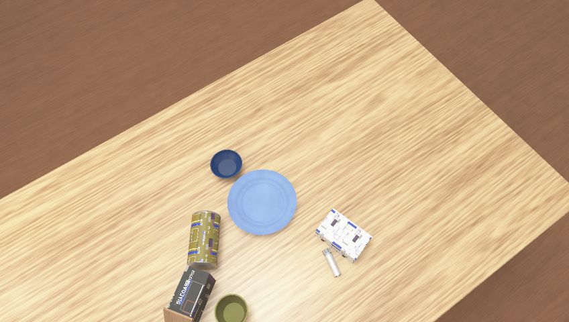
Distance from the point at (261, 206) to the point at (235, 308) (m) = 0.24
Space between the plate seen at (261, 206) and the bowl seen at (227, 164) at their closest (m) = 0.01
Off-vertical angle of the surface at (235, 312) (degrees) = 90
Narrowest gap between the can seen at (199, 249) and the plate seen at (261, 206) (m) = 0.02
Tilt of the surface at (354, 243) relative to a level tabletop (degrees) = 0
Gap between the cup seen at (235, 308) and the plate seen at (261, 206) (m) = 0.15
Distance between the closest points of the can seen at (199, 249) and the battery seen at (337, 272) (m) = 0.24
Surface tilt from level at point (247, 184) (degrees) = 21
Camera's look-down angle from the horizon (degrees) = 64
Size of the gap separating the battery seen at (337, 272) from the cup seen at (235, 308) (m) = 0.20
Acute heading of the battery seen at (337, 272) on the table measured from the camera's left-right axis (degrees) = 67
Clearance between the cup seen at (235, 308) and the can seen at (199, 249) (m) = 0.07
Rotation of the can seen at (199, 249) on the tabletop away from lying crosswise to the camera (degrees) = 89
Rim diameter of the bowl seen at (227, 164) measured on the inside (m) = 0.08
